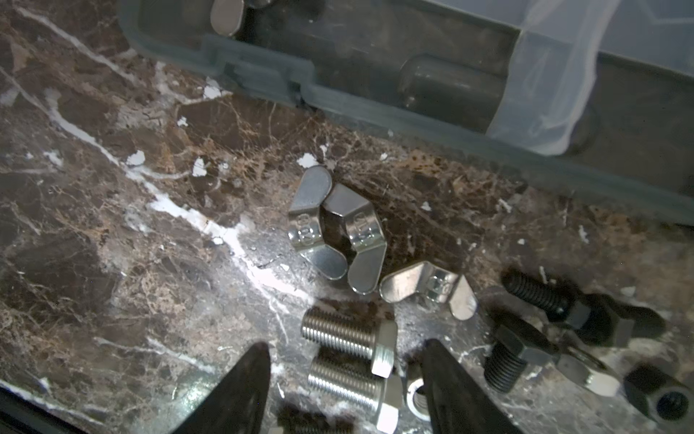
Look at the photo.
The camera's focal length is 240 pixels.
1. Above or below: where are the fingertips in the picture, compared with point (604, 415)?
above
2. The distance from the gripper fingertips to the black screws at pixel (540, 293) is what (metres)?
0.097
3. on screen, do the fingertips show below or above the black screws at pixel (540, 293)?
below
